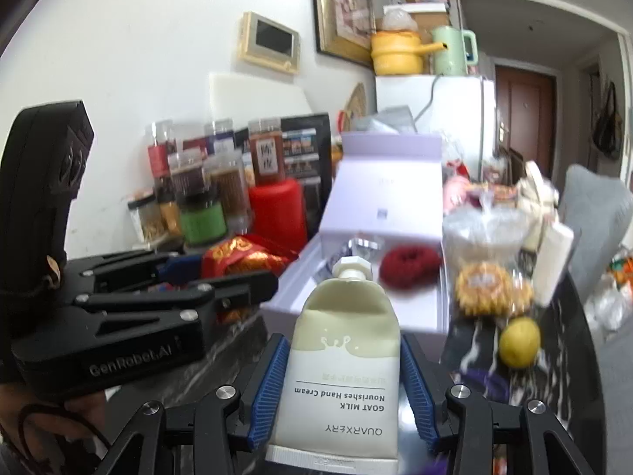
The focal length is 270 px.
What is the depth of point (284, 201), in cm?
43.5
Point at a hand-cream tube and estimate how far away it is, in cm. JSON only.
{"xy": [340, 363], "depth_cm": 10.6}
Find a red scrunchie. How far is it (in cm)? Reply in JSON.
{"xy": [410, 265], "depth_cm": 38.4}
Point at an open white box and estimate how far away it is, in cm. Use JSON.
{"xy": [385, 188], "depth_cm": 51.0}
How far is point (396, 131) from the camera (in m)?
0.635
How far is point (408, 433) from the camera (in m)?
0.220
